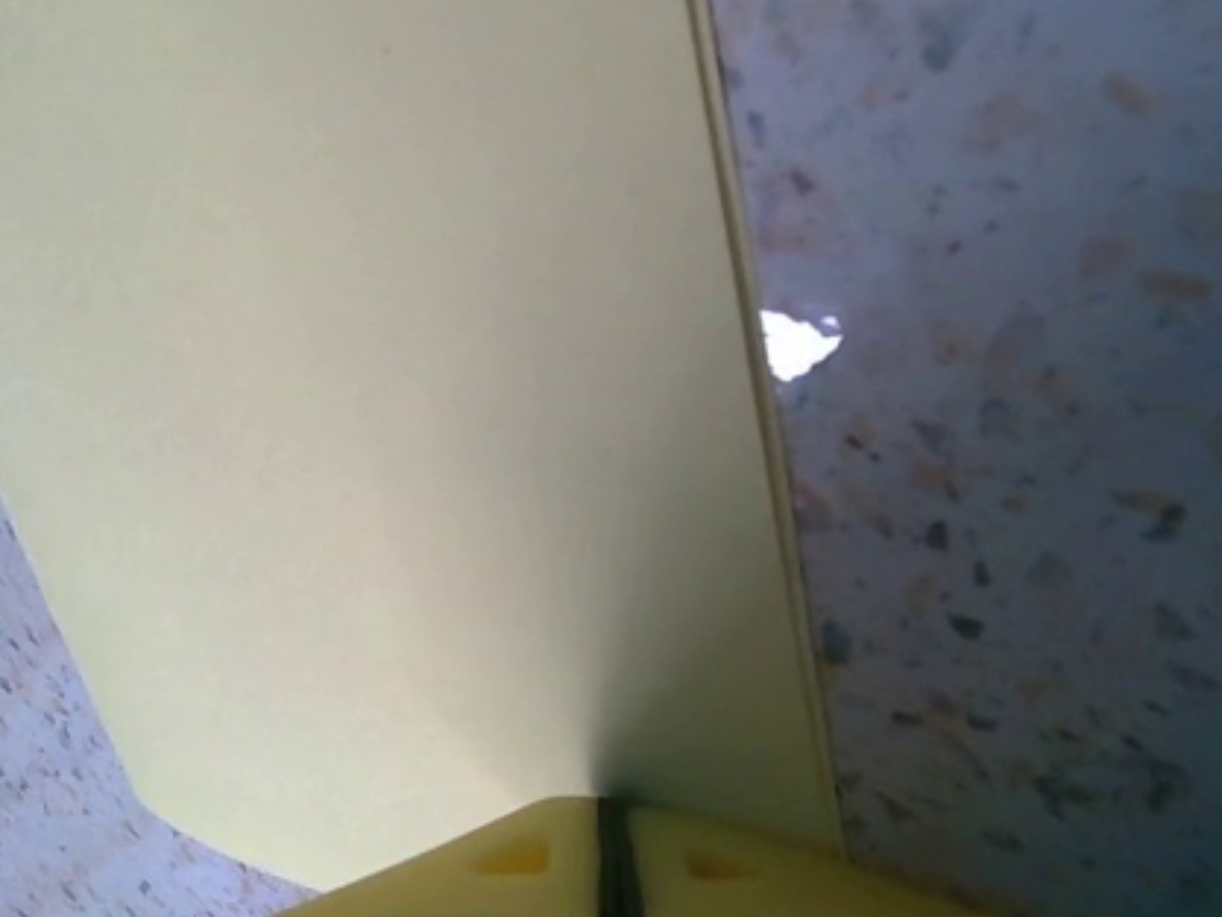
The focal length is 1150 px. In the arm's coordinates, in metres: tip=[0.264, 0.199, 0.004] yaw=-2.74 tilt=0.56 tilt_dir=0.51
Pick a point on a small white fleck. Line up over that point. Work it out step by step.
Small white fleck: pixel (795, 341)
Spot straight below the gripper: (627, 853)
Error right in the image ≈ 0.011 m
Error up in the image ≈ 0.050 m
Image right, in the arm's axes = (cos(yaw), sin(yaw)) = (cos(-2.74), sin(-2.74)) = (-0.920, -0.391)
Image up, in the arm's axes = (-sin(yaw), cos(yaw)) = (0.391, -0.920)
Move = error right × image right + error up × image up = 0.011 × (-0.920, -0.391) + 0.050 × (0.391, -0.920) = (0.009, -0.050) m
Target = tip + move = (0.264, 0.199) + (0.009, -0.050) = (0.273, 0.149) m
Distance to move = √(0.009² + (-0.050)²) = 0.051 m
Lined up before the move (within 0.02 m)? 0.051 ≥ 0.02, so no
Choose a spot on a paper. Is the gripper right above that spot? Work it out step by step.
Paper: pixel (312, 303)
Spot straight below the gripper: (627, 853)
Error right in the image ≈ -0.026 m
Error up in the image ≈ 0.044 m
Image right, in the arm's axes = (cos(yaw), sin(yaw)) = (cos(-2.74), sin(-2.74)) = (-0.920, -0.391)
Image up, in the arm's axes = (-sin(yaw), cos(yaw)) = (0.391, -0.920)
Move = error right × image right + error up × image up = -0.026 × (-0.920, -0.391) + 0.044 × (0.391, -0.920) = (0.041, -0.030) m
Target = tip + move = (0.264, 0.199) + (0.041, -0.030) = (0.305, 0.169) m
Distance to move = √(0.041² + (-0.030)²) = 0.051 m
Lined up (within 0.02 m)? 0.051 ≥ 0.02, so no
